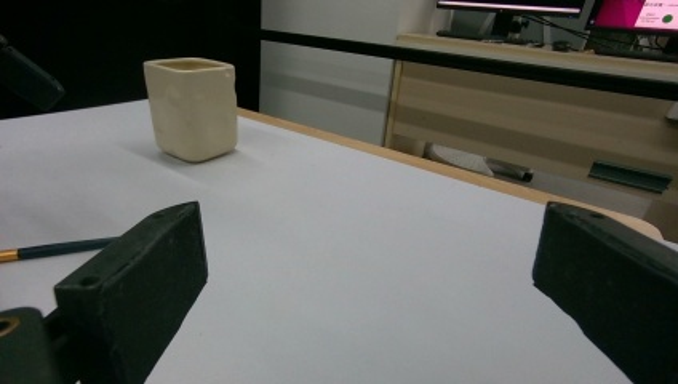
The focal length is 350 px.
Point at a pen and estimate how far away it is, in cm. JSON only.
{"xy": [56, 250], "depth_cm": 25.0}
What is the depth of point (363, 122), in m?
1.644
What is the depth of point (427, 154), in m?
2.136
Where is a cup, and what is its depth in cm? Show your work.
Position in the image: (192, 108)
Edges: (151, 113), (236, 106)
Apparent span = sqrt((236 - 151)^2 + (113 - 106)^2) = 85 px
Real span: about 9.6 cm
Depth = focal length * real span / apparent span = 350 * 9.6 / 85 = 39.5 cm
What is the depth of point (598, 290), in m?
0.069
